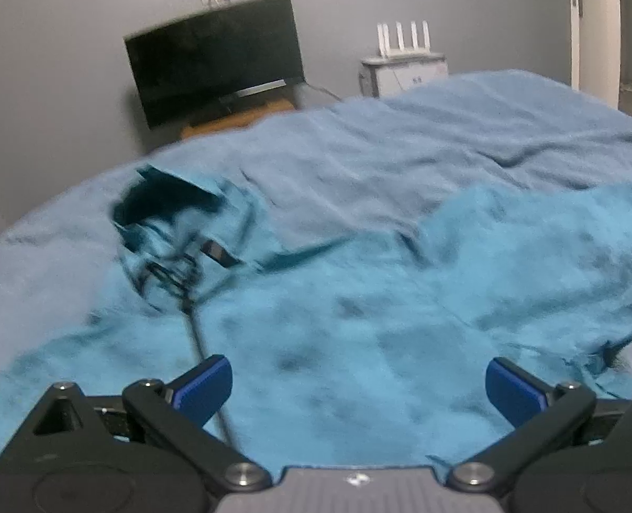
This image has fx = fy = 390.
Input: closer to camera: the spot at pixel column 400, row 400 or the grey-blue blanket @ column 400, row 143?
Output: the spot at pixel column 400, row 400
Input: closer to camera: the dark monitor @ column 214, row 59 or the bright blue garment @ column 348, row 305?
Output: the bright blue garment
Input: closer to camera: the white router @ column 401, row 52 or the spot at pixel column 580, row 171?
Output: the spot at pixel column 580, row 171
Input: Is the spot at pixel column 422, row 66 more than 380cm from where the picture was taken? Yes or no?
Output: no
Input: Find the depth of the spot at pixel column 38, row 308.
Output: 55cm
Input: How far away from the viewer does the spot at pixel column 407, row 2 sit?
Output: 179cm
